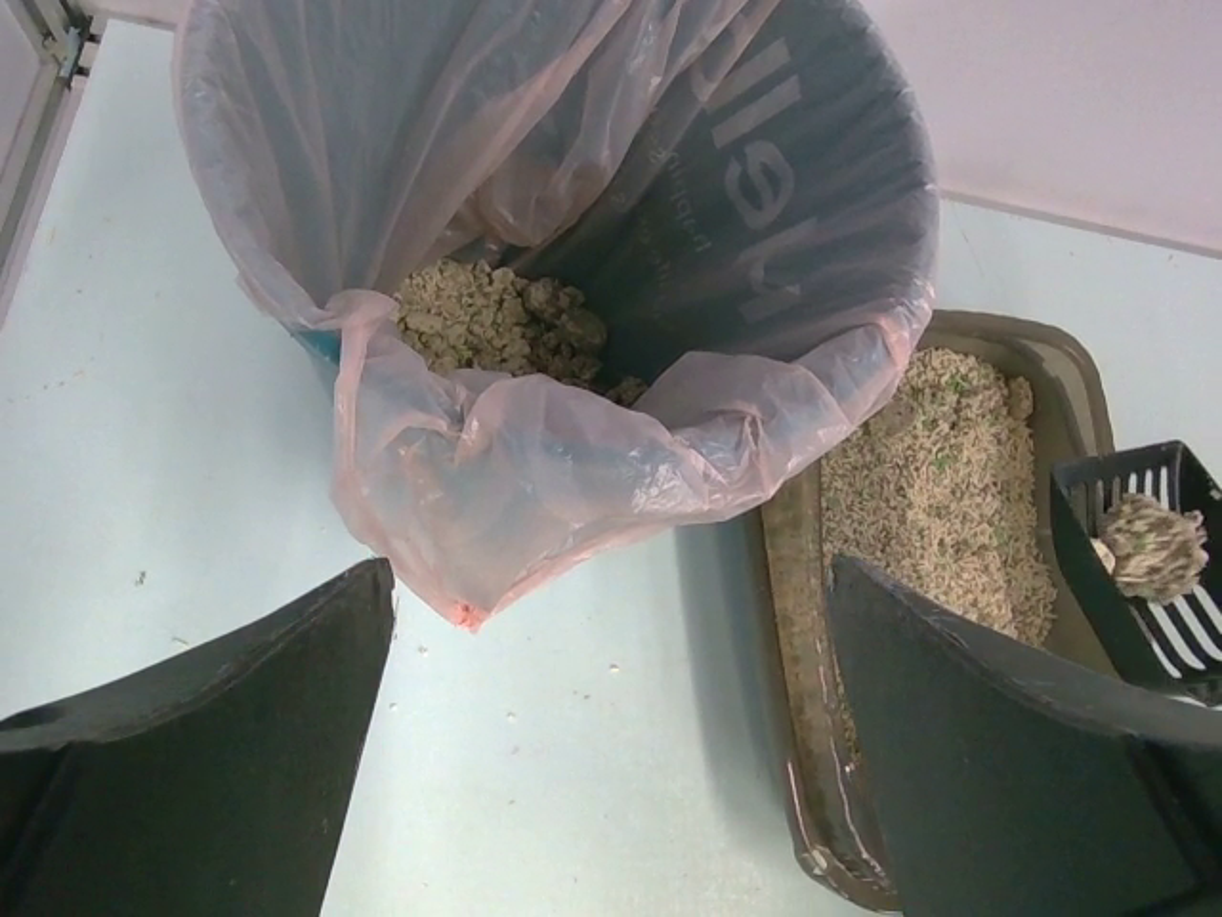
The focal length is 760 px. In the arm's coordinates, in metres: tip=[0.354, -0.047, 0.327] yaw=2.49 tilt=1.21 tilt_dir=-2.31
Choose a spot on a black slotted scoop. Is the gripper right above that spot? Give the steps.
Black slotted scoop: pixel (1165, 644)
Spot straight below the gripper: (485, 671)
Error right in the picture ≈ 0.275 m
Error up in the picture ≈ 0.000 m
Picture right, in the arm's axes = (cos(yaw), sin(yaw)) = (cos(2.49), sin(2.49)) = (-0.795, 0.606)
Picture up, in the arm's axes = (-sin(yaw), cos(yaw)) = (-0.606, -0.795)
Move = error right × picture right + error up × picture up = 0.275 × (-0.795, 0.606) + 0.000 × (-0.606, -0.795) = (-0.219, 0.167) m
Goal = tip + move = (0.354, -0.047) + (-0.219, 0.167) = (0.135, 0.120) m
Distance to move = √((-0.219)² + 0.167²) = 0.275 m
Lined up (within 0.02 m)? 0.275 ≥ 0.02, so no
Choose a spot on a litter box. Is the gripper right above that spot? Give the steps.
Litter box: pixel (837, 839)
Spot straight below the gripper: (485, 671)
Error right in the picture ≈ 0.177 m
Error up in the picture ≈ -0.087 m
Picture right, in the arm's axes = (cos(yaw), sin(yaw)) = (cos(2.49), sin(2.49)) = (-0.795, 0.606)
Picture up, in the arm's axes = (-sin(yaw), cos(yaw)) = (-0.606, -0.795)
Move = error right × picture right + error up × picture up = 0.177 × (-0.795, 0.606) + (-0.087) × (-0.606, -0.795) = (-0.088, 0.176) m
Goal = tip + move = (0.354, -0.047) + (-0.088, 0.176) = (0.266, 0.129) m
Distance to move = √((-0.088)² + 0.176²) = 0.197 m
Lined up (within 0.02 m)? 0.197 ≥ 0.02, so no
